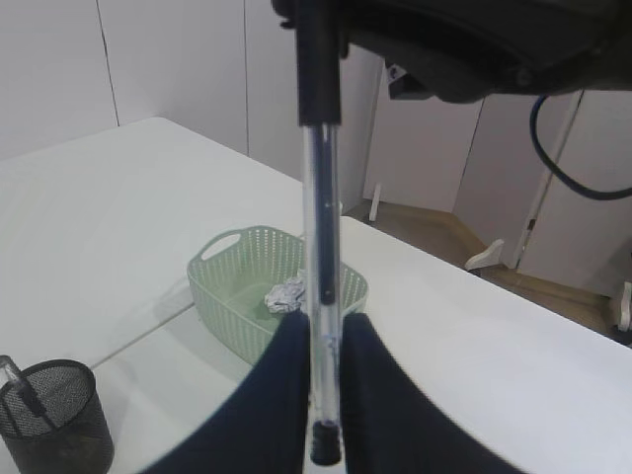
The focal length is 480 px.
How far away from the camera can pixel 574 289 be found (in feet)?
6.290

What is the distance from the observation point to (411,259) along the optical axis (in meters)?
0.796

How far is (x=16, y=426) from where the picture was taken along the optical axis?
0.423 metres

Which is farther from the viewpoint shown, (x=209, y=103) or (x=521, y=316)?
(x=209, y=103)

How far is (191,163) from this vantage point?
1019 millimetres

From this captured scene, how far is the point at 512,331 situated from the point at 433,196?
4.966 ft

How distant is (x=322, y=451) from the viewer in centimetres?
10.6

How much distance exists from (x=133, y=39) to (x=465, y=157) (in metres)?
1.378

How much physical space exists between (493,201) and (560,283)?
0.410 metres

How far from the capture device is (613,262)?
70.47 inches

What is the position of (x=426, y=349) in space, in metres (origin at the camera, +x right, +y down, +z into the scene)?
(0.142, 0.166, 0.634)

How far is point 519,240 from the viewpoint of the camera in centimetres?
189.7

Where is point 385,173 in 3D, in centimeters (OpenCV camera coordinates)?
(30.1, -21.0, 212.2)

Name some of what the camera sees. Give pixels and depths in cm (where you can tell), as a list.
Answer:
- clear pen (323, 248)
- basket (238, 286): 68.5 cm
- black cable (570, 181)

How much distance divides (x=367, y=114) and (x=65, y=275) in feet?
4.926

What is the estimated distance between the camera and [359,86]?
1868mm

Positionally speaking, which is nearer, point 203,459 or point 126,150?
point 203,459

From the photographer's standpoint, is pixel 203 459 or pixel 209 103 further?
pixel 209 103
